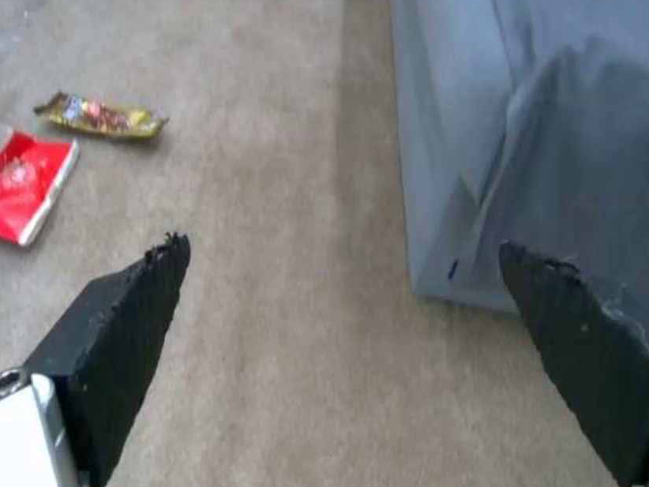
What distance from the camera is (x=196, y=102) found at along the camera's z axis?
686mm

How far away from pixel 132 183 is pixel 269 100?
0.886 ft

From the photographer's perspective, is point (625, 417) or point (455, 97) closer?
point (625, 417)

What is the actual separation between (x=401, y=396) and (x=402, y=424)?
25 millimetres

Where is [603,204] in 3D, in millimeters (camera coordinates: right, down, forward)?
(235, -25, 327)

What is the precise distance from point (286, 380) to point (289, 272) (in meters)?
0.12

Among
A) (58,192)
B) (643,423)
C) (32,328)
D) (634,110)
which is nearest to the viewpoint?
(643,423)

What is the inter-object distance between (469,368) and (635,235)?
0.703 feet

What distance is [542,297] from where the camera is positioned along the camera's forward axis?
0.11m

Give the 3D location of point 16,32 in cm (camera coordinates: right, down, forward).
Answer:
(-59.0, -30.3, 72.2)

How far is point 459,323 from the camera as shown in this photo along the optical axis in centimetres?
52.0

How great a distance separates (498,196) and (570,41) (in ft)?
0.33

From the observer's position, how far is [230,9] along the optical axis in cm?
87.1

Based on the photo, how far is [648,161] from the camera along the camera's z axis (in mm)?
296

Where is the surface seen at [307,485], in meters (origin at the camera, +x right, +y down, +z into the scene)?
(-0.018, 0.188, 0.393)

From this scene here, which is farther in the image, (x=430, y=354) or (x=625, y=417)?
(x=430, y=354)

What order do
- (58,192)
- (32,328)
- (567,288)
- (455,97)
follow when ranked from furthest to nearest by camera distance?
(58,192), (32,328), (455,97), (567,288)

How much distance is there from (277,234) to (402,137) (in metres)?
0.26

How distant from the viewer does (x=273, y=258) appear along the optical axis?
1.749ft

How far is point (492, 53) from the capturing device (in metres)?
0.32

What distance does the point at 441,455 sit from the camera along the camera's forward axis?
1.406 ft

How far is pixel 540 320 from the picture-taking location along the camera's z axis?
108mm
